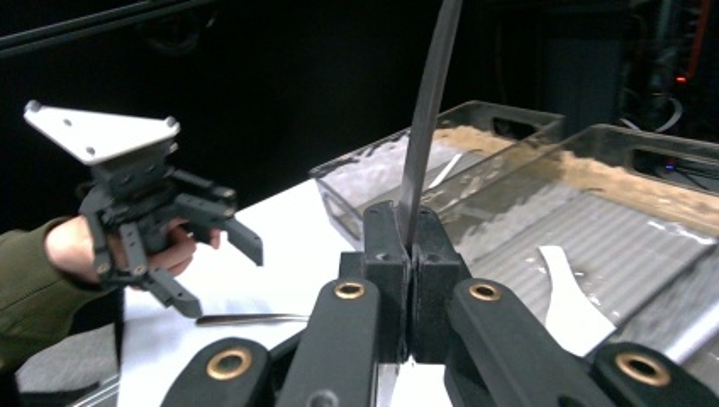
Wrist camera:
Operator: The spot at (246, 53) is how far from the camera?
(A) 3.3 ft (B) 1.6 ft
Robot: A
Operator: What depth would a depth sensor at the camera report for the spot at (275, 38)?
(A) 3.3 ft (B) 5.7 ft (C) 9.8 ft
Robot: A
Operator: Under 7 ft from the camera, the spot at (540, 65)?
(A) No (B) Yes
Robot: B
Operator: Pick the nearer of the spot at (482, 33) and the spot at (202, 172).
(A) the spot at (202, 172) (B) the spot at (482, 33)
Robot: A
